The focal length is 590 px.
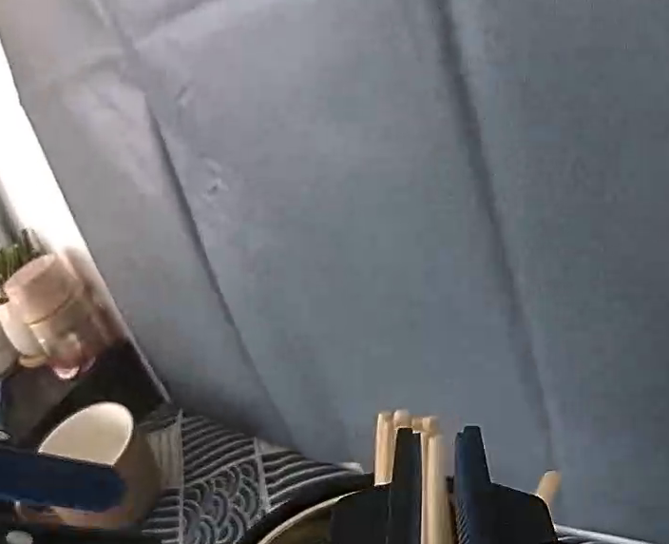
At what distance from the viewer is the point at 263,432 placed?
442mm

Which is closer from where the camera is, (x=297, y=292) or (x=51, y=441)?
(x=297, y=292)

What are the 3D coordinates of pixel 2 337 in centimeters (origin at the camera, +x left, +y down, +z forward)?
(36.0, 6.4, 55.2)

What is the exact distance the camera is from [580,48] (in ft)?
0.506

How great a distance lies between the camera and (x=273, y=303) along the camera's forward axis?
0.333 metres

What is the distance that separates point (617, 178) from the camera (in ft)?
0.555

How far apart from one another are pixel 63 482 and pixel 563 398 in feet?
0.676

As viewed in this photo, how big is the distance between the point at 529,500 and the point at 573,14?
0.135 meters

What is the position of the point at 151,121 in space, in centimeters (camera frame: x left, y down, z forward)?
(10.4, -8.4, 31.1)

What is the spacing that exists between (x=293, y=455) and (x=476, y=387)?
206 millimetres

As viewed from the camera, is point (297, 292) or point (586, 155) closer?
point (586, 155)

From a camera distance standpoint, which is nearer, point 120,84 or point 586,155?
point 586,155

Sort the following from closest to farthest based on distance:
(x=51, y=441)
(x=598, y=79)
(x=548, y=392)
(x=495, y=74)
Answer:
(x=598, y=79) → (x=495, y=74) → (x=548, y=392) → (x=51, y=441)

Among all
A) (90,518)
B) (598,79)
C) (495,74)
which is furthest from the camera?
(90,518)

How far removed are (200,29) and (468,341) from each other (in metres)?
0.187

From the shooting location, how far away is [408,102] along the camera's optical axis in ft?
0.668

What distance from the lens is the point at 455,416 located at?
29.1 cm

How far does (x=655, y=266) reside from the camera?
0.177 m

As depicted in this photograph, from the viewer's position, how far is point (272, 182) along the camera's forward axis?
27.4 centimetres

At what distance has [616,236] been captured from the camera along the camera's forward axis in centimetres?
18.0

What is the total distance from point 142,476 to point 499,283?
1.024 ft

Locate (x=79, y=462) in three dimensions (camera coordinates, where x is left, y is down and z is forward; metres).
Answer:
(0.094, 0.066, 0.188)

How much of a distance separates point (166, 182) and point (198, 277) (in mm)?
69
